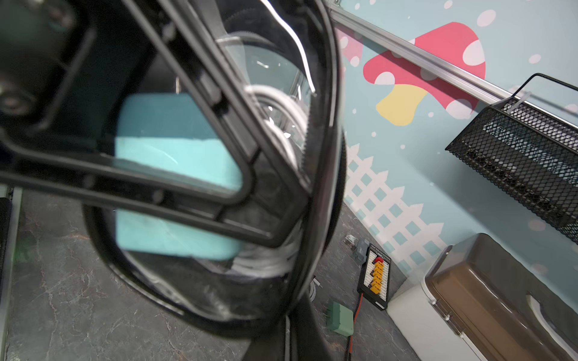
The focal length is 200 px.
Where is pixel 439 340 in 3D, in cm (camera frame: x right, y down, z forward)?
(28.8, 28.7, 37.3)

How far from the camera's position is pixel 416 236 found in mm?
567

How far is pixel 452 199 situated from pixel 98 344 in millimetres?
716

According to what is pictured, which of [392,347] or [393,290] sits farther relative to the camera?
[393,290]

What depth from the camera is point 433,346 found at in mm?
386

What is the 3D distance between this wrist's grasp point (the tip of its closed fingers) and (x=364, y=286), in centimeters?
46.0

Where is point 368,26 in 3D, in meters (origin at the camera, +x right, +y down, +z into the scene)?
(0.236, -0.388, 0.564)

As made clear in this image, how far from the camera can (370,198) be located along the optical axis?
656 millimetres

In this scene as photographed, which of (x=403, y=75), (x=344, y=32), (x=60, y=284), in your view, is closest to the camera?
(x=60, y=284)

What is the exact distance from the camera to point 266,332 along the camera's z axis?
0.066 meters

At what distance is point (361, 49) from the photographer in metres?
0.617

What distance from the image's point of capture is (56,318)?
10.83 inches

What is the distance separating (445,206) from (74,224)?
0.788 meters

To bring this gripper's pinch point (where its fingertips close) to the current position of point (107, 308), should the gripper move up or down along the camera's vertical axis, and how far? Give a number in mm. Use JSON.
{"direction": "down", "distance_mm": 134}

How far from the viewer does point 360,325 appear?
0.422 meters

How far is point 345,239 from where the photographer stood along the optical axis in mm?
555

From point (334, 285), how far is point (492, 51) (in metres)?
0.569

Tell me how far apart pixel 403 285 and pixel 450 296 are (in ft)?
0.478

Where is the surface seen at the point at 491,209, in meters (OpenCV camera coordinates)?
(0.457, 0.071, 0.444)

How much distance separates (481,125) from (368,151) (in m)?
0.336

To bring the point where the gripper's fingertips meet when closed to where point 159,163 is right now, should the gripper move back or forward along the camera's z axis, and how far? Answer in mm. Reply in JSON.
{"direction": "back", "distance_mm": 41}

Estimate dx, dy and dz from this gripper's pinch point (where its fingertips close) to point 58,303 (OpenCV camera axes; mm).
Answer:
(-319, 119, 190)

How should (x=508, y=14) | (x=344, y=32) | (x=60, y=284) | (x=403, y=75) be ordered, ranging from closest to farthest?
(x=60, y=284), (x=508, y=14), (x=403, y=75), (x=344, y=32)

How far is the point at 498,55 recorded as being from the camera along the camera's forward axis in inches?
16.10

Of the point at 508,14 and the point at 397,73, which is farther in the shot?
the point at 397,73

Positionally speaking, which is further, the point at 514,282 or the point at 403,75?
the point at 403,75

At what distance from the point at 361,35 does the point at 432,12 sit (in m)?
0.182
